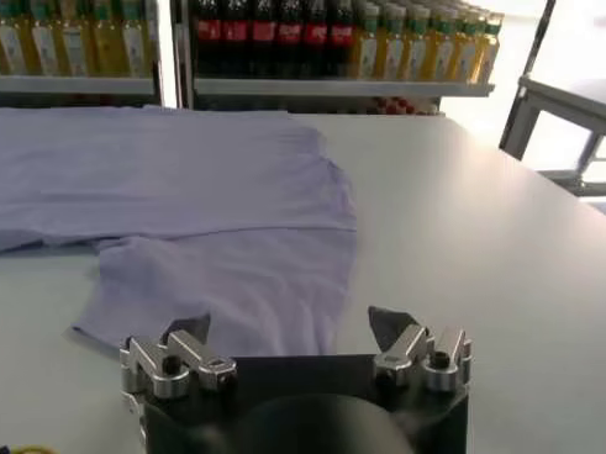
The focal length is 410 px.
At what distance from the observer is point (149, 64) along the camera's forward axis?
1040mm

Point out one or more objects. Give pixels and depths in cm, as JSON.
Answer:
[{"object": "sleeve", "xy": [228, 278], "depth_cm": 28.7}]

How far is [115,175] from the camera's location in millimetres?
418

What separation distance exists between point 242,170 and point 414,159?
217mm

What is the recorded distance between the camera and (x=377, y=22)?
1.129 metres

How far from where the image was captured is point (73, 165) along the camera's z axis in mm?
430

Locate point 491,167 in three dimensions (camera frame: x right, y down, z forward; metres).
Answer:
(0.232, -0.074, 0.515)

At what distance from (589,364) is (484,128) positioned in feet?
6.346

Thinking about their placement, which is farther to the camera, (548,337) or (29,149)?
(29,149)

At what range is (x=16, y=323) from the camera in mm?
242

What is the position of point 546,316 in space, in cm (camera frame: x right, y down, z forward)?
(16.7, 6.2, 28.8)

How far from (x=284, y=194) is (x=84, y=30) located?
0.905m

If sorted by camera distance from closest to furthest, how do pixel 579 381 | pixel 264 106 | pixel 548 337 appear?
1. pixel 579 381
2. pixel 548 337
3. pixel 264 106

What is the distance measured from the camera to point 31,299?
0.853 ft

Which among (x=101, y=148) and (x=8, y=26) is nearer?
(x=101, y=148)

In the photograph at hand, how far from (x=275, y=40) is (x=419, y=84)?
16.63 inches

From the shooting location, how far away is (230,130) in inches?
21.71

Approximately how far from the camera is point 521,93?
115.5cm
